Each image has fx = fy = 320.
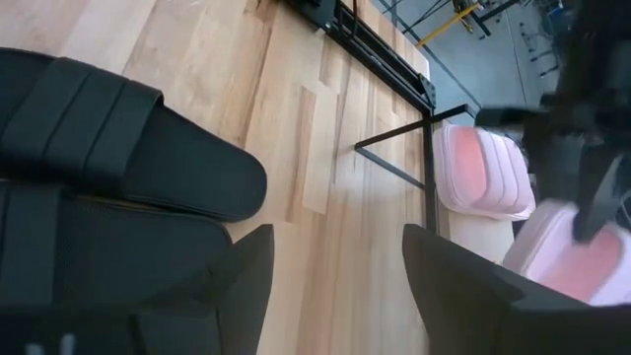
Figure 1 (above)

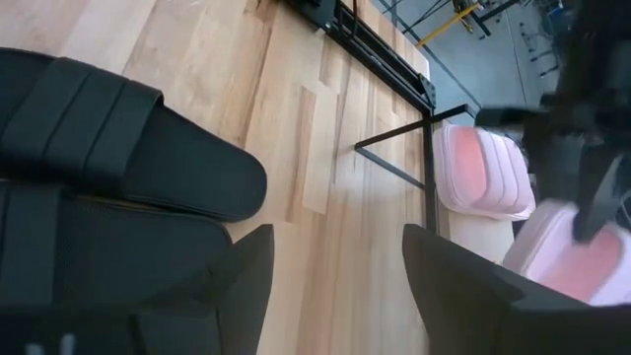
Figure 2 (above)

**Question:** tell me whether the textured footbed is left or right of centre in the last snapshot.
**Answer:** left

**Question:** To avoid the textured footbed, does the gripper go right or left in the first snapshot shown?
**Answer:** right

